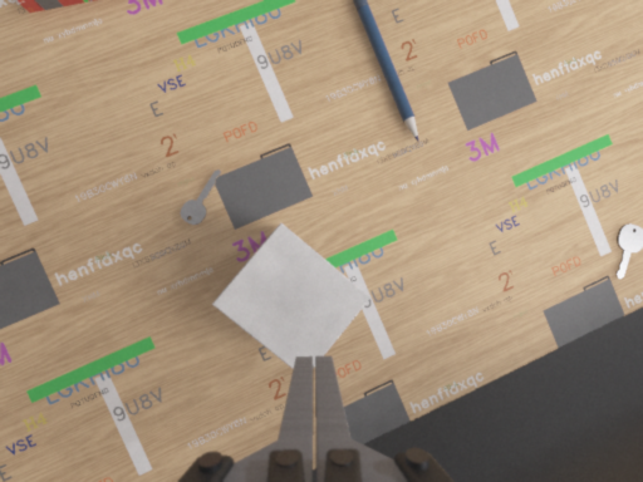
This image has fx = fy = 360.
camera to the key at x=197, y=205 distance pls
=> Roughly 31.1 cm
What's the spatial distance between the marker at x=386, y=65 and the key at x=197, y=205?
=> Roughly 20.4 cm
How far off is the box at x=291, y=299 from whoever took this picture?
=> Roughly 24.0 cm
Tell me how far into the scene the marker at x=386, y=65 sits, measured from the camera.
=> Roughly 32.0 cm
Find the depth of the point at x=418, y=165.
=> Roughly 33.3 cm
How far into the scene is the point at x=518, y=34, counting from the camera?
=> Roughly 34.2 cm
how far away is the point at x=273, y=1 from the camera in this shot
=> Roughly 32.2 cm
